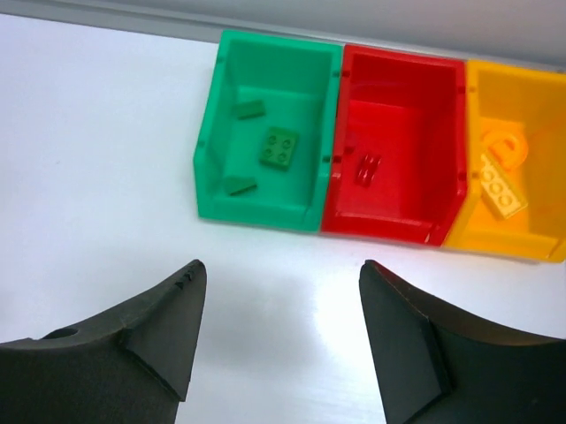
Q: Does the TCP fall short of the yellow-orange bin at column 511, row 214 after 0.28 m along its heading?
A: no
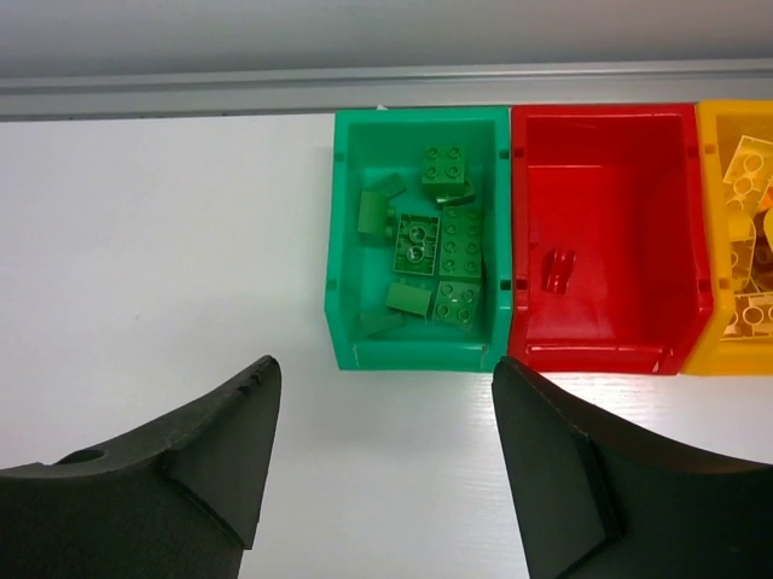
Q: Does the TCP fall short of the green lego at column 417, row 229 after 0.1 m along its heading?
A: yes
